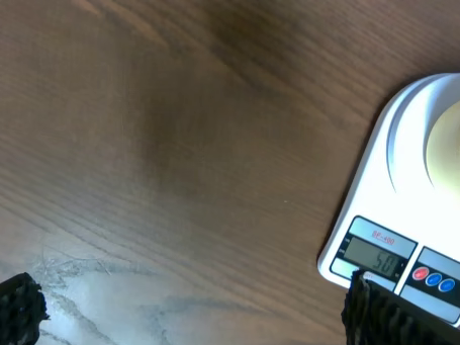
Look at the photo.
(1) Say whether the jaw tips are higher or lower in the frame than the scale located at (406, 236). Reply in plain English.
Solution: In the frame, the jaw tips appear lower than the scale located at (406, 236).
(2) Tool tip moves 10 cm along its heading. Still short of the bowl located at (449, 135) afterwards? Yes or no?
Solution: yes
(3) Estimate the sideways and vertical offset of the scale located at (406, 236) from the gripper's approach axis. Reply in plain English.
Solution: Go 18.5 cm to the right and 9.5 cm down.
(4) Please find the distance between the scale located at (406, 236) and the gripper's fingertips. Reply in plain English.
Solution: Close to 26.6 cm.
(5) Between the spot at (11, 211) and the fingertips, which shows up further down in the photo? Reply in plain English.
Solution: The fingertips are further down in the photo.
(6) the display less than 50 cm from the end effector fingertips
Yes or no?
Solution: yes
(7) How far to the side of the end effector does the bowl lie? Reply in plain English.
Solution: Probably 18.9 cm to the right.
